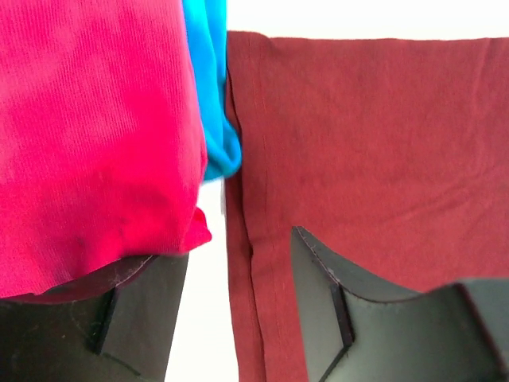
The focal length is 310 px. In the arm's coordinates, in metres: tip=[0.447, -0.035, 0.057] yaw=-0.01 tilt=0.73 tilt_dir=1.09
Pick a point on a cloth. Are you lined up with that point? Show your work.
Cloth: pixel (375, 141)
Where the gripper would land if lowered straight down: (220, 212)
Offset right in the image: about 0.102 m
Offset up in the image: about 0.038 m
Image right, in the arm's axes = (cos(yaw), sin(yaw)) = (cos(-0.01), sin(-0.01)) = (1.000, -0.010)
Image up, in the arm's axes = (-sin(yaw), cos(yaw)) = (0.010, 1.000)
Move = offset right * image right + offset up * image up = 0.102 * (1.000, -0.010) + 0.038 * (0.010, 1.000) = (0.102, 0.037) m
Target = tip + move = (0.447, -0.035) + (0.102, 0.037) = (0.549, 0.002) m
Length of the move = sqrt(0.102^2 + 0.037^2) = 0.109 m
Lined up (within 0.02 m)? 0.109 >= 0.02, so no
